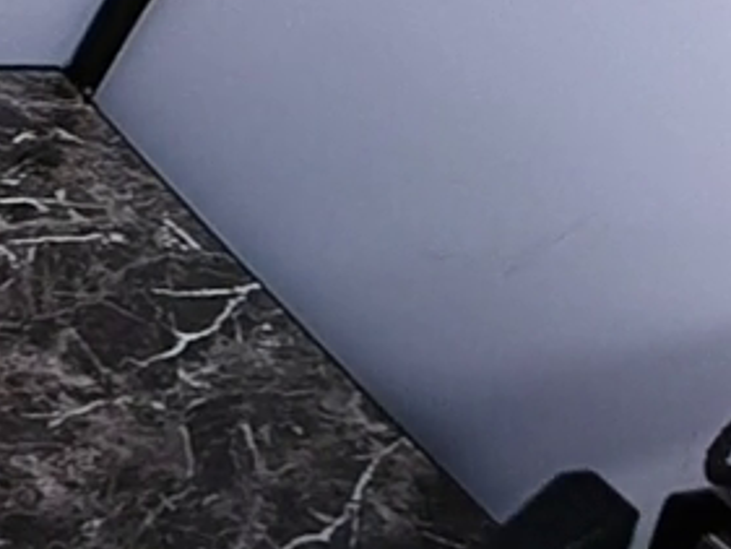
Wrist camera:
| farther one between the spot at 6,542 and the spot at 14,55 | The spot at 14,55. |
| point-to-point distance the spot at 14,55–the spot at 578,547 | 30.7 inches. |
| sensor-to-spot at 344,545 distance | 21.9 inches. |
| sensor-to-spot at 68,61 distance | 33.9 inches. |
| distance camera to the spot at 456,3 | 27.9 inches. |
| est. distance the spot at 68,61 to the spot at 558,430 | 23.4 inches. |
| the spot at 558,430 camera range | 28.3 inches. |
